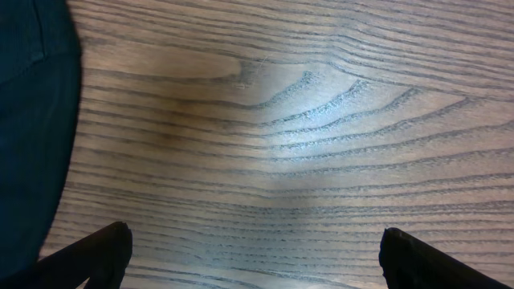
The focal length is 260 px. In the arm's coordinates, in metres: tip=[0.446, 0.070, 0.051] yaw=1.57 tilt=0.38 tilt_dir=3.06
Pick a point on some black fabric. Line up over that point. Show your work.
Black fabric: at (40, 50)
Spot straight below the gripper: (253, 195)
Gap right in the image: about -0.110 m
Gap up in the image: about 0.079 m
Image right, in the arm's axes = (cos(yaw), sin(yaw)) = (cos(1.57), sin(1.57)) = (0.001, 1.000)
Image up, in the arm's axes = (-sin(yaw), cos(yaw)) = (-1.000, 0.001)
Move = gap right * image right + gap up * image up = -0.110 * (0.001, 1.000) + 0.079 * (-1.000, 0.001) = (-0.079, -0.110) m
Goal = tip + move = (0.446, 0.070) + (-0.079, -0.110) = (0.367, -0.040) m
Distance to move = sqrt((-0.079)^2 + (-0.110)^2) = 0.135 m
Lined up to begin with (within 0.02 m)? 0.135 >= 0.02, so no
